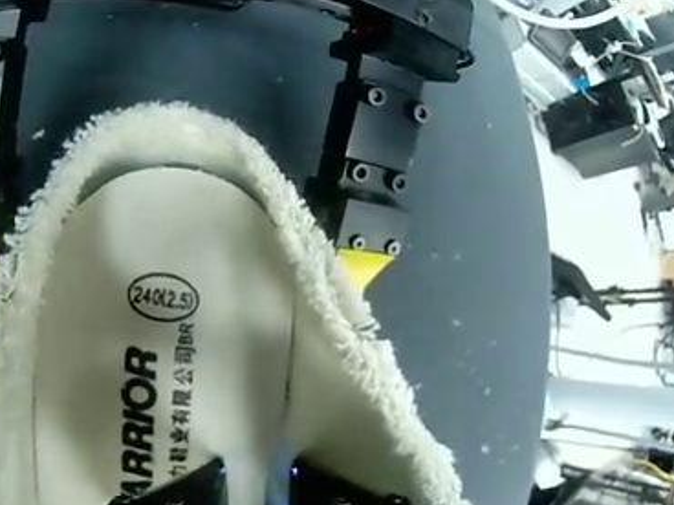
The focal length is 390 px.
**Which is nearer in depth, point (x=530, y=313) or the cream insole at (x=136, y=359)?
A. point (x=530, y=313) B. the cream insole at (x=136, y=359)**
B.

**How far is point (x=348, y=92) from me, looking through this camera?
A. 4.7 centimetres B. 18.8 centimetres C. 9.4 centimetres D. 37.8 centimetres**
C.

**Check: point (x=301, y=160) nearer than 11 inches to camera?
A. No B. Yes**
B.

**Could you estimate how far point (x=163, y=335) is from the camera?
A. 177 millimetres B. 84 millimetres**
B.

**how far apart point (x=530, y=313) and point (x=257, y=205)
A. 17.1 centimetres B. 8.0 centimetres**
A.

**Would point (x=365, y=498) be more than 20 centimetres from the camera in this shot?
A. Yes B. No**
B.

